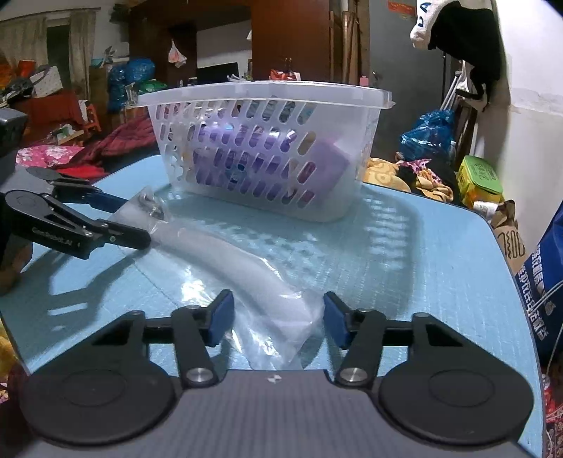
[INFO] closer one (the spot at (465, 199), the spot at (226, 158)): the spot at (226, 158)
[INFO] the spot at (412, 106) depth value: 207.6 centimeters
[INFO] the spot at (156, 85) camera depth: 247.0 centimeters
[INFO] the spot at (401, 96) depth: 206.2 centimeters
